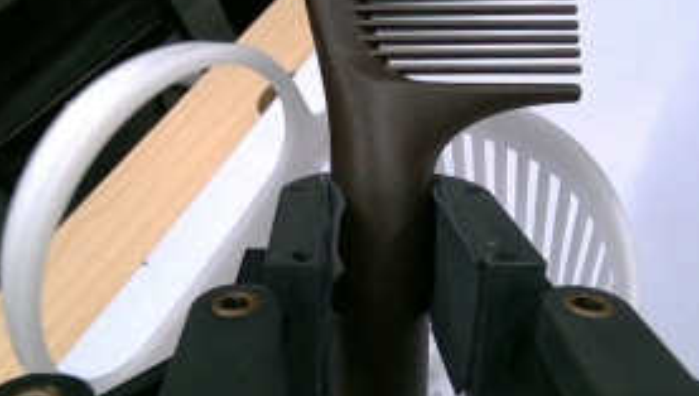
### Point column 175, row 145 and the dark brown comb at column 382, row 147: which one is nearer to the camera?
dark brown comb at column 382, row 147

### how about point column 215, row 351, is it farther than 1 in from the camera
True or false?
true

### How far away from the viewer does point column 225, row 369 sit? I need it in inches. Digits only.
2.4

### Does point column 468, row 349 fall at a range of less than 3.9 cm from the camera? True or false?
false

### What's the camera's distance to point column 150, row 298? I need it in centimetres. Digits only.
25.2

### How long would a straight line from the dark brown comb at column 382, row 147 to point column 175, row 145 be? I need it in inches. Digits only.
11.1

